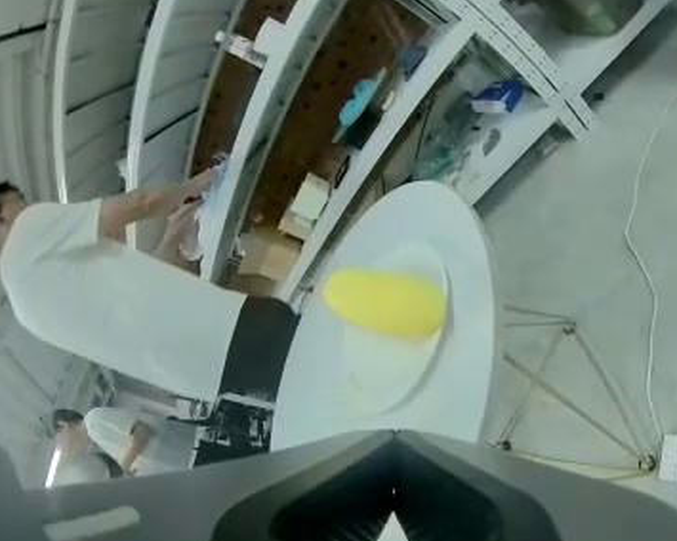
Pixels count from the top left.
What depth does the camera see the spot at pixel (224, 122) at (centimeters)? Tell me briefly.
Roughly 152.0cm from the viewpoint.
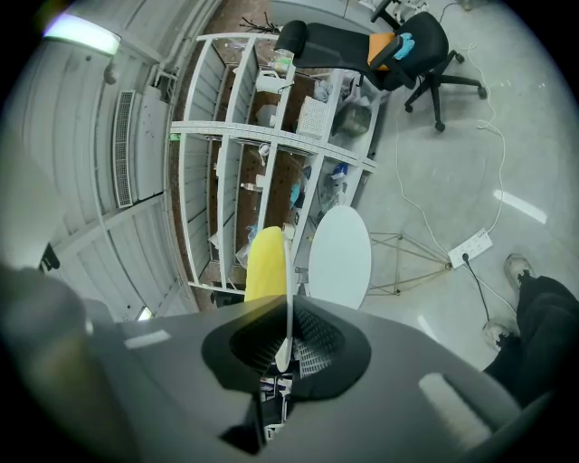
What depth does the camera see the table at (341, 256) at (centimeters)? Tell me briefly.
Roughly 49.7cm from the viewpoint.
